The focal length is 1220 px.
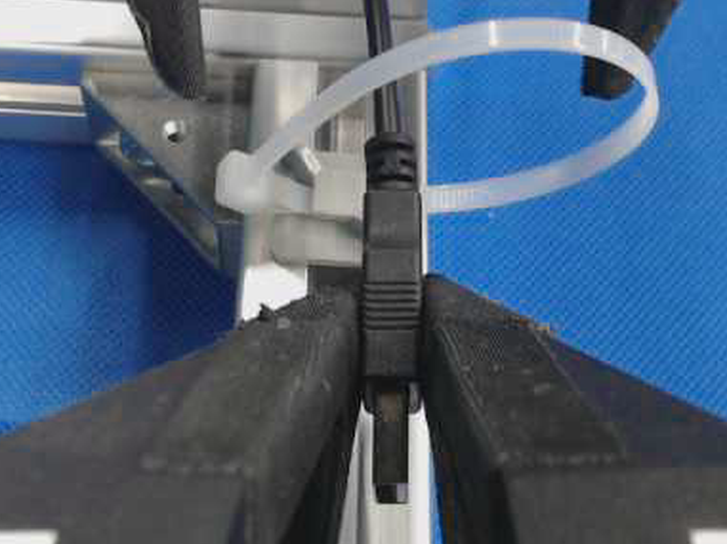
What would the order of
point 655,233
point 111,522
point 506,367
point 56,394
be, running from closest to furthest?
point 111,522 < point 506,367 < point 56,394 < point 655,233

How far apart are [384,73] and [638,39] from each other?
3.5 centimetres

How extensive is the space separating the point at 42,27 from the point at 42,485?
0.15 meters

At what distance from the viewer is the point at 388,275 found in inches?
6.01

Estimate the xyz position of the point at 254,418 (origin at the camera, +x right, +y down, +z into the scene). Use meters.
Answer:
(-0.008, 0.011, 0.088)

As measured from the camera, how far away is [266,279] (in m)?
0.19

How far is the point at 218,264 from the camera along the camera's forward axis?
0.21m

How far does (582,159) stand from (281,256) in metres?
0.05

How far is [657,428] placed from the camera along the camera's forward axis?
0.277ft

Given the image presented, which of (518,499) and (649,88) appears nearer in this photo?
(518,499)

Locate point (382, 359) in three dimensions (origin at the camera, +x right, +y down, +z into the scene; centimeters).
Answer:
(0.2, 1.1, 14.7)

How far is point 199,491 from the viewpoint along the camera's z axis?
73 millimetres

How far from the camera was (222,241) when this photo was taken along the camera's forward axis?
0.20 meters

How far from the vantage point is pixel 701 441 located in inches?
3.16

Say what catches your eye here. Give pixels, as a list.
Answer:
- wire (390, 268)

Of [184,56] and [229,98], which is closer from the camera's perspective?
[184,56]

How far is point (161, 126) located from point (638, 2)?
0.09m

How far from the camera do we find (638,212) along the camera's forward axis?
0.23m
